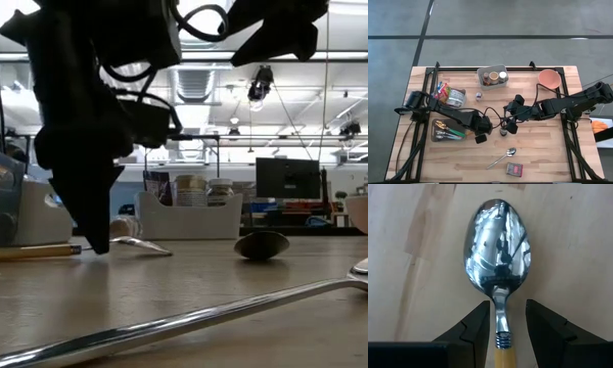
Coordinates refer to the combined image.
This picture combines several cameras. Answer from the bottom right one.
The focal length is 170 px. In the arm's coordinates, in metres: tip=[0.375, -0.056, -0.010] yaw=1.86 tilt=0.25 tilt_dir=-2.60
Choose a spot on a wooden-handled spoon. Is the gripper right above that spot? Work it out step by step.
Wooden-handled spoon: pixel (498, 281)
Spot straight below the gripper: (508, 306)
Error right in the image ≈ -0.006 m
Error up in the image ≈ 0.018 m
Image right, in the arm's axes = (cos(yaw), sin(yaw)) = (cos(1.86), sin(1.86)) = (-0.285, 0.958)
Image up, in the arm's axes = (-sin(yaw), cos(yaw)) = (-0.958, -0.285)
Move = error right × image right + error up × image up = -0.006 × (-0.285, 0.958) + 0.018 × (-0.958, -0.285) = (-0.016, -0.011) m
Goal = tip + move = (0.375, -0.056) + (-0.016, -0.011) = (0.359, -0.067) m
Length of the move = √((-0.016)² + (-0.011)²) = 0.019 m
Lined up (within 0.02 m)? 0.019 < 0.02, so yes
